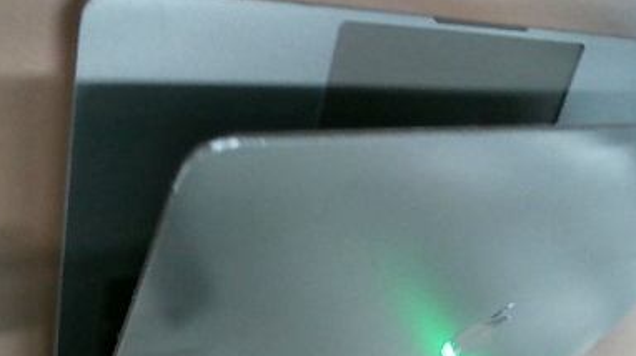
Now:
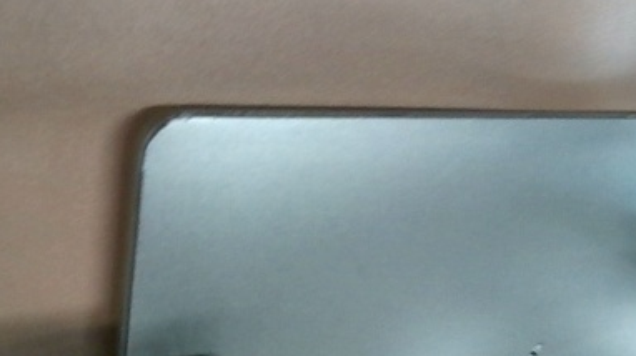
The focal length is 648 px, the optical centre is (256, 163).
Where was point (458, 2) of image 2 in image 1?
out of view
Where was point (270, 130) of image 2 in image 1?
[197, 11]
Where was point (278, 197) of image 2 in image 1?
[205, 71]
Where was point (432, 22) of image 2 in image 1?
out of view
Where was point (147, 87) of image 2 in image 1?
out of view
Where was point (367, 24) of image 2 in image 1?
out of view
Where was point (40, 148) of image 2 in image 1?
out of view
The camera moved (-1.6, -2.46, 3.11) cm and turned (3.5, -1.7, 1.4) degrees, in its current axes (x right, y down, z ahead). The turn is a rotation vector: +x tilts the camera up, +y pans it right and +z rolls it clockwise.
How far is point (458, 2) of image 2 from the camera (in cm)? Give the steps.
Same point in image 1: out of view, so can't triangulate
Depth: about 18.0 cm
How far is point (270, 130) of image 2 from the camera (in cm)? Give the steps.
Same point in image 1: (197, 11)
Lens distortion: small
Corrected for the turn = (197, 11) rotated by (-3.5, 1.7, -1.4) degrees = (214, 54)
Disparity in y = 54 - 130 = -76 px
Pixels from centre = 54 - 163 = -109 px
Depth = (focal length * move down - pixels from centre * move ahead) / disparity = (648 * (-2.46) - (-109) * 3.11) / (-76) = (-1594.08 - (-338.99)) / (-76) = -1255.09 / (-76) = 16.5 cm
